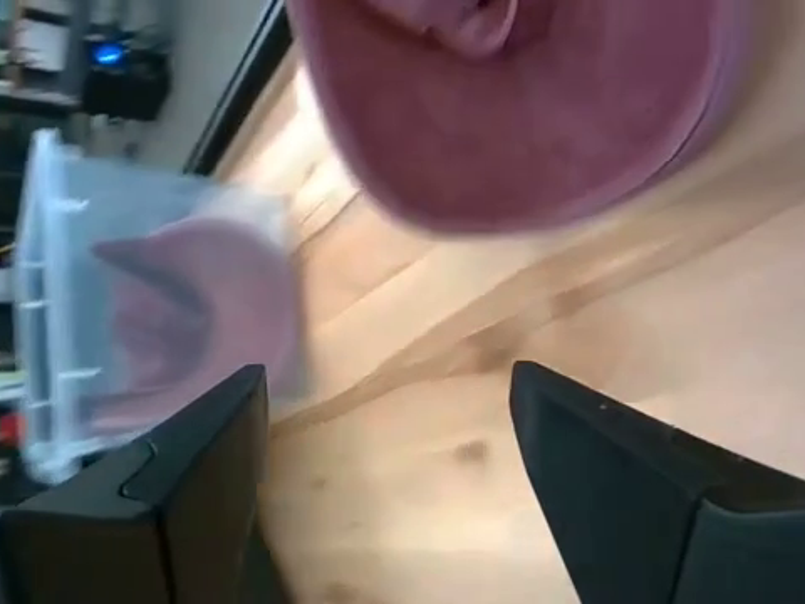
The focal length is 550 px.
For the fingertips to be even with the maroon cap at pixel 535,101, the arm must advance 12.8 centimeters.
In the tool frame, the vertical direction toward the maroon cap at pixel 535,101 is up.
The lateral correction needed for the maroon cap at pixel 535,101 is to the right.
